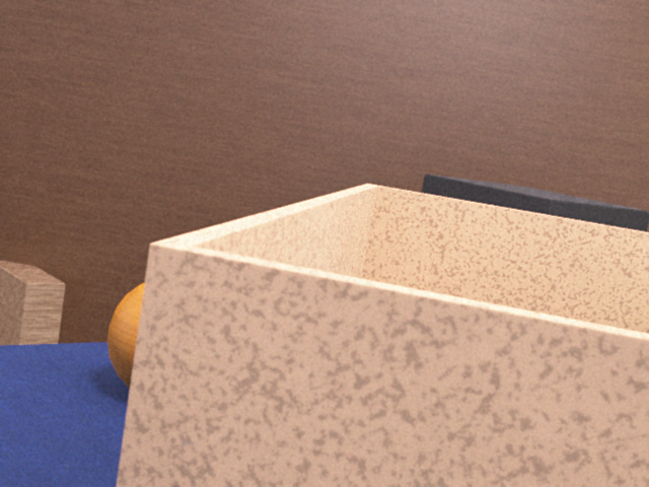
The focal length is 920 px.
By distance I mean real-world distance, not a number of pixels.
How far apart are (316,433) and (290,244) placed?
133mm

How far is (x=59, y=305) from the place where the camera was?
9.396ft

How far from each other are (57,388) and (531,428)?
32.3 centimetres

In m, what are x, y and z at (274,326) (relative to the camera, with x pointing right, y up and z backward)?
(-0.011, -0.019, -0.205)

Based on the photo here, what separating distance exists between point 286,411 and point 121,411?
25.9 centimetres

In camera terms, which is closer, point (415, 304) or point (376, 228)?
point (415, 304)

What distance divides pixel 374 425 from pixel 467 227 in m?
0.373

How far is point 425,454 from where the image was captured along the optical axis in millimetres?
202

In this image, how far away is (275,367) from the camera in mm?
206

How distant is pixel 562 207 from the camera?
2.308m

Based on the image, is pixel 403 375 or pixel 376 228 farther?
pixel 376 228

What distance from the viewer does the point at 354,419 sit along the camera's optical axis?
0.204 m

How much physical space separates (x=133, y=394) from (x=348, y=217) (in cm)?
26.6

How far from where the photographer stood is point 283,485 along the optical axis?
20.9 cm

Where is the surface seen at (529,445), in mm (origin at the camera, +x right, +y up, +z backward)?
(44, -44, -198)

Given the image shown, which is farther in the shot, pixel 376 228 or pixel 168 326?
pixel 376 228

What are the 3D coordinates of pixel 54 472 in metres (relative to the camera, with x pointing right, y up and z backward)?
(-0.108, -0.091, -0.364)

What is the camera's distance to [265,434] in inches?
8.21

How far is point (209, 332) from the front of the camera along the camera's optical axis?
208mm

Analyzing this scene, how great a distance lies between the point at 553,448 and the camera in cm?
19.7
